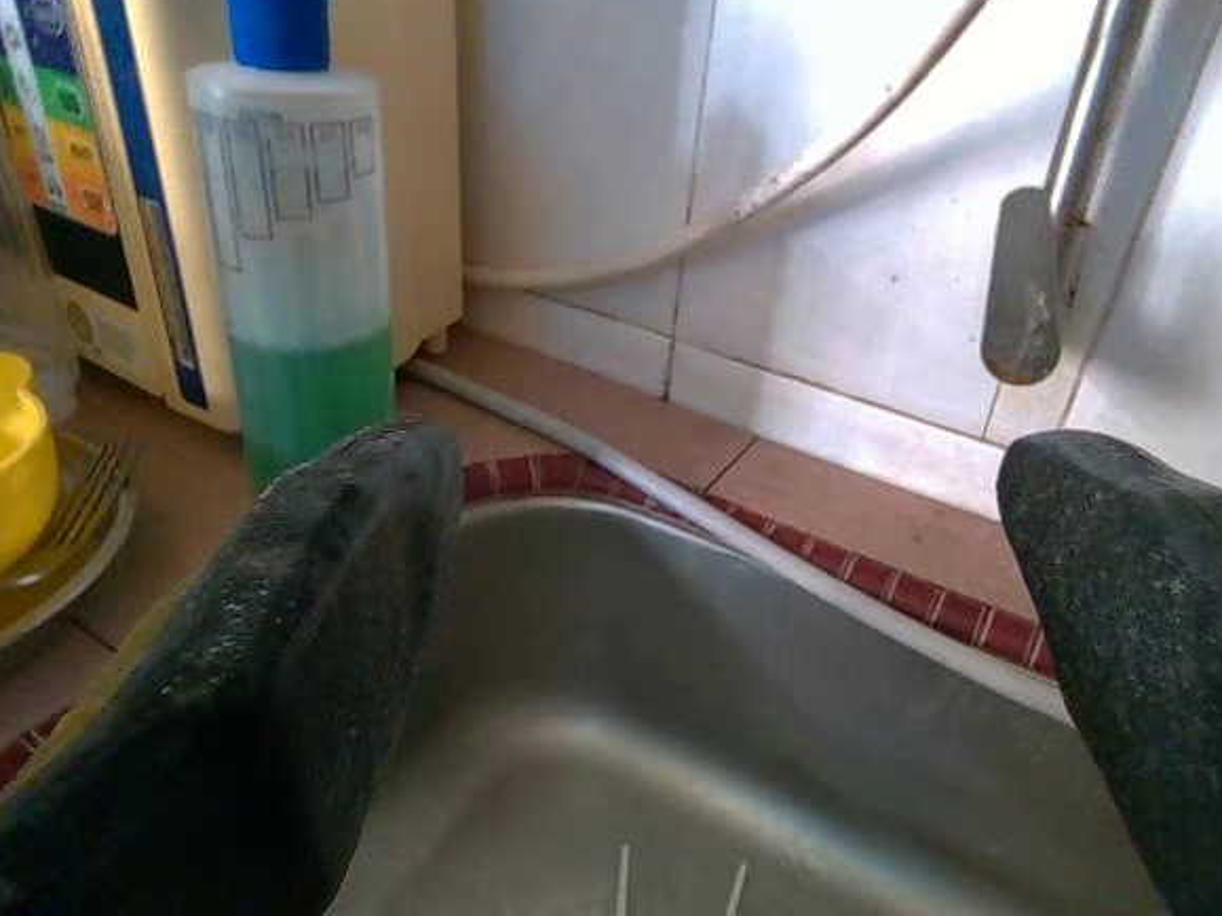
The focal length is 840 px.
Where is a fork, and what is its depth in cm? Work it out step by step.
Position in the image: (89, 505)
Endpoints: (18, 588), (132, 449)
Apparent size = √((132 - 18)² + (588 - 449)²) = 180 px
Physical size ≈ 6.6 cm
Distance from the camera = focal length × physical size / apparent size = 840 × 6.6 / 180 = 30.8 cm
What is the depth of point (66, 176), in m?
0.338
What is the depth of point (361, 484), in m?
0.076
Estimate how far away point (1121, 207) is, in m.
0.323
